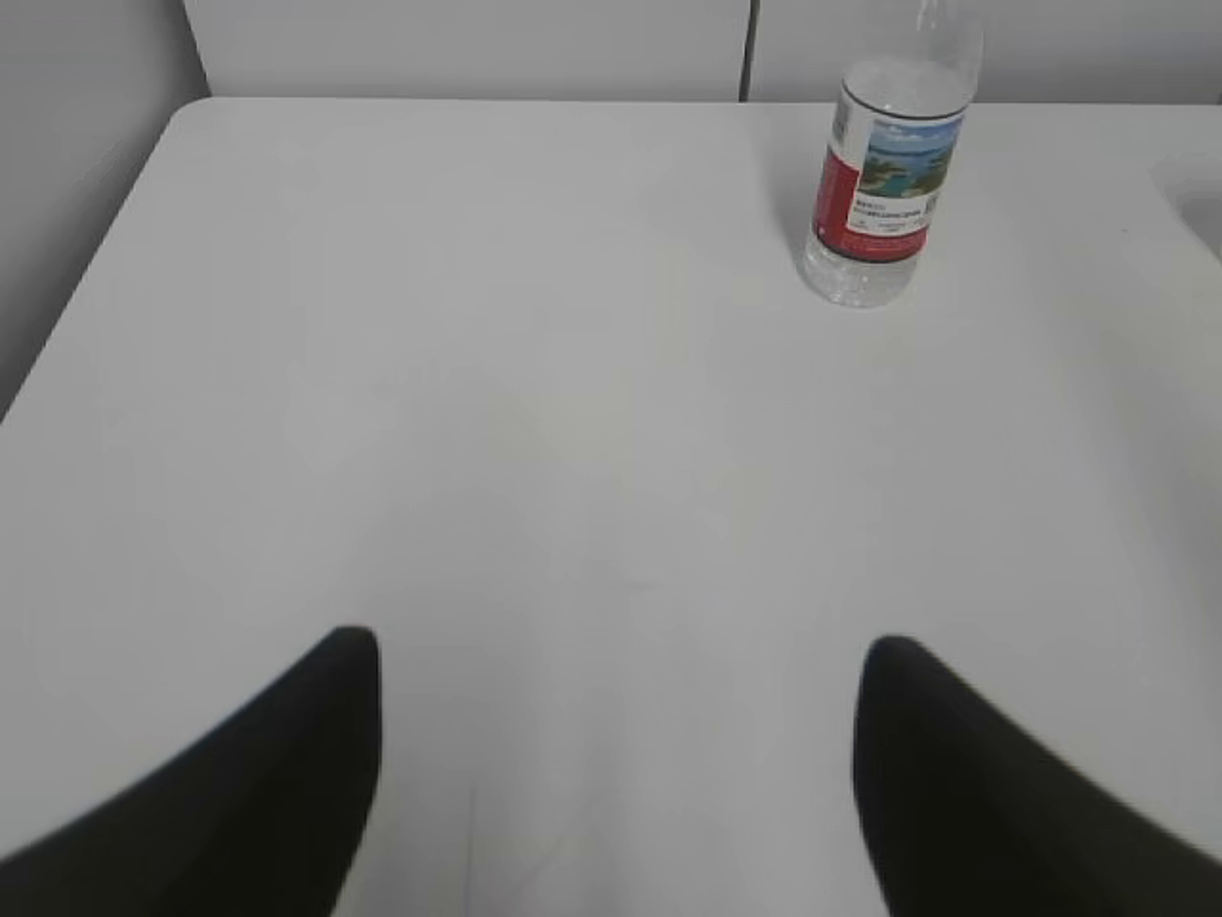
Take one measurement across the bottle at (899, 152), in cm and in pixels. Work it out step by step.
Physical size ≈ 6.4 cm
Opposite edges: (832, 129), (946, 168)
Apparent size = √((946 − 832)² + (168 − 129)²) = 120 px
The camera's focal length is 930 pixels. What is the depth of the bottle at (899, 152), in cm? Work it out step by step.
Depth = focal length × physical size / apparent size = 930 × 6.4 / 120 = 49.6 cm
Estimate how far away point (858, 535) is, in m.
0.439
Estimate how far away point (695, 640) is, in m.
0.399
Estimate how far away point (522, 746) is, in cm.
36.6
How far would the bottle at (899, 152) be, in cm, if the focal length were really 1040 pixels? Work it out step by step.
Depth = focal length × physical size / apparent size = 1040 × 6.4 / 120 = 55.5 cm
